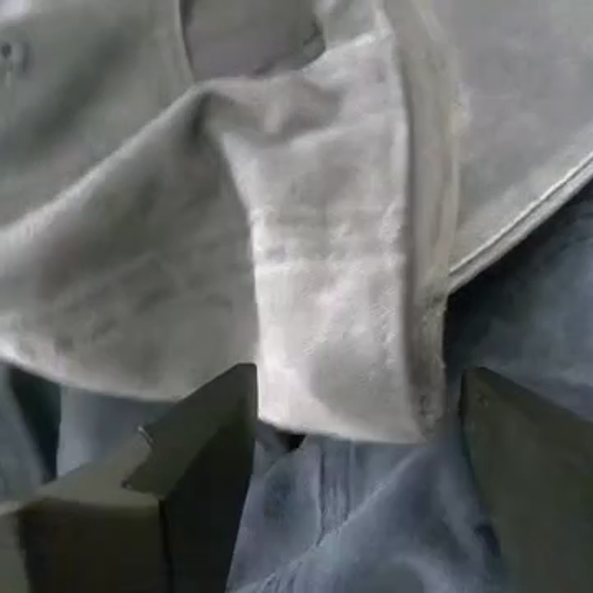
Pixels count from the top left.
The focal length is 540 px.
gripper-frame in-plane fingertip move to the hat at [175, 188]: left 4.6 centimeters, up 3.7 centimeters
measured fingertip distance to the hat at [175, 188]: 6.9 centimeters
